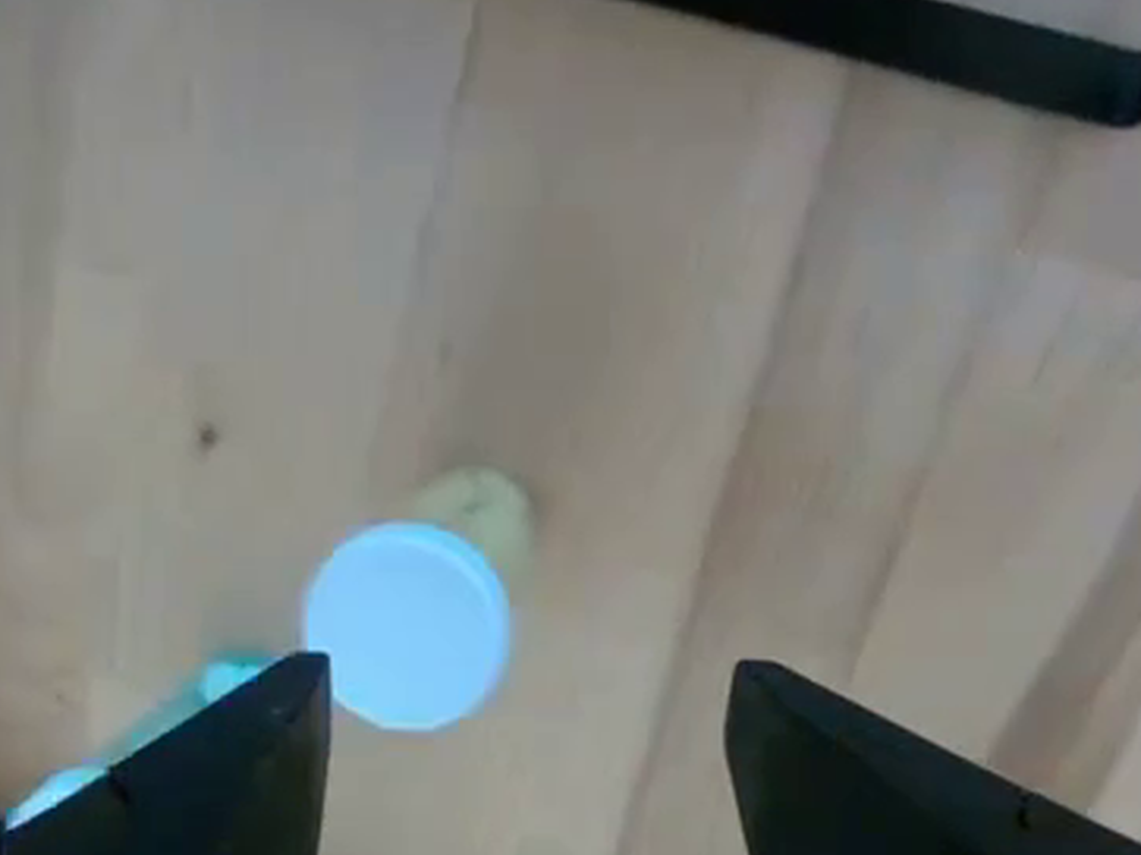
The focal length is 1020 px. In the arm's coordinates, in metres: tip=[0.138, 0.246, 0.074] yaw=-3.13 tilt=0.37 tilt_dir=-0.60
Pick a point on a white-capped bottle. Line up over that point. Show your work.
White-capped bottle: pixel (410, 620)
Spot straight below the gripper: (630, 581)
Offset right in the image ≈ -0.016 m
Offset up in the image ≈ 0.006 m, after correcting for the viewing angle (in raw pixels, the point is below the landing spot)
Image right, in the arm's axes = (cos(yaw), sin(yaw)) = (cos(-3.13), sin(-3.13)) = (-1.000, -0.012)
Image up, in the arm's axes = (-sin(yaw), cos(yaw)) = (0.012, -1.000)
Move = offset right × image right + offset up × image up = -0.016 × (-1.000, -0.012) + 0.006 × (0.012, -1.000) = (0.016, -0.006) m
Goal = tip + move = (0.138, 0.246) + (0.016, -0.006) = (0.154, 0.240) m
Distance to move = √(0.016² + (-0.006)²) = 0.017 m
Lined up already (within 0.02 m)? 0.017 < 0.02, so yes
